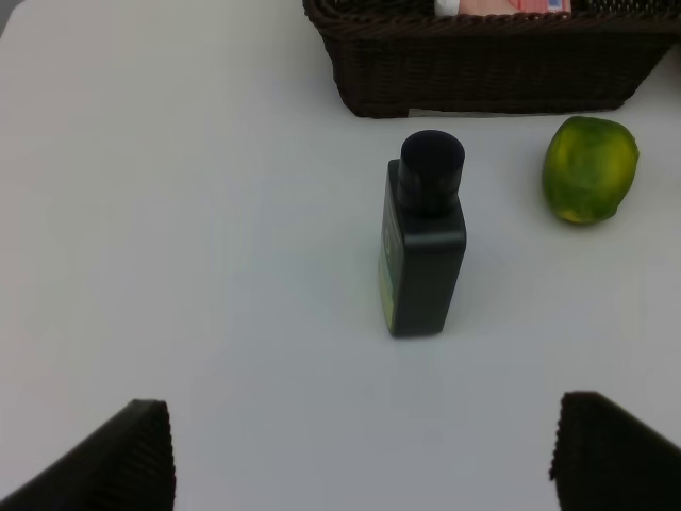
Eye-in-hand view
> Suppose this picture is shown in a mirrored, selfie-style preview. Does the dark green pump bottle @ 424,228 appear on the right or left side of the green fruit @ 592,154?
right
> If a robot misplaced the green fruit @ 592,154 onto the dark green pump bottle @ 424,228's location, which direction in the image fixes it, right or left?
right
